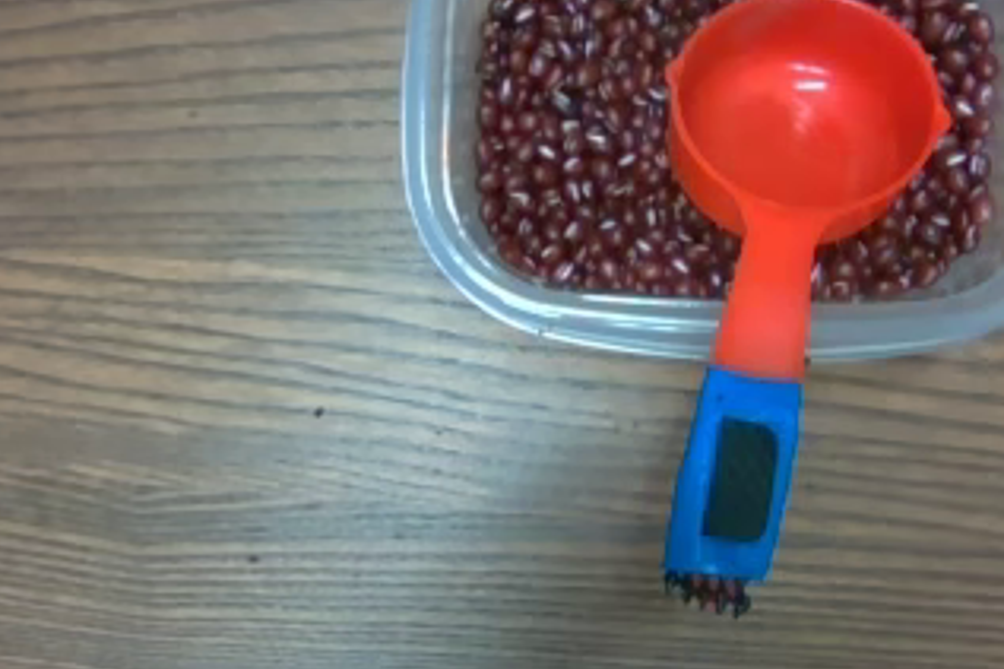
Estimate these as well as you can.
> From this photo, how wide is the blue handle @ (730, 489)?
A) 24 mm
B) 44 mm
A
